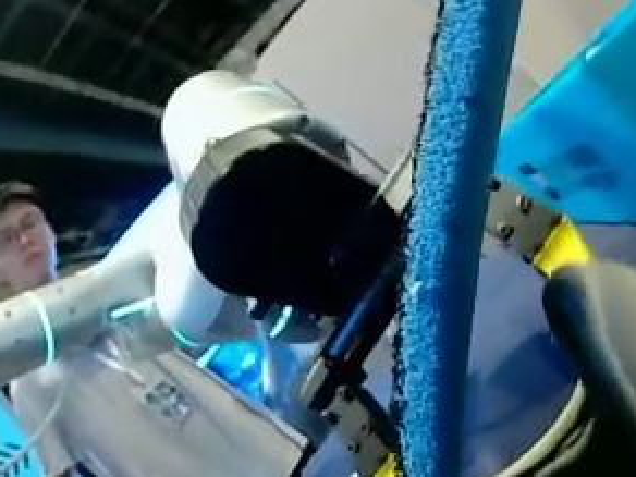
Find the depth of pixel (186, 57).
549.7 cm
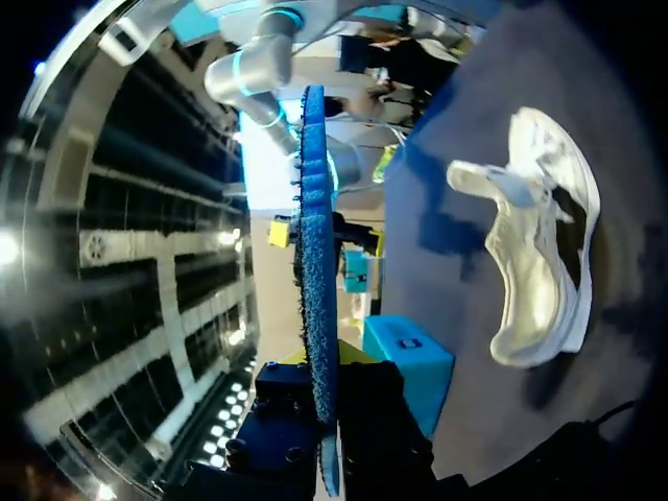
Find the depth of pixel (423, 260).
58.8 cm
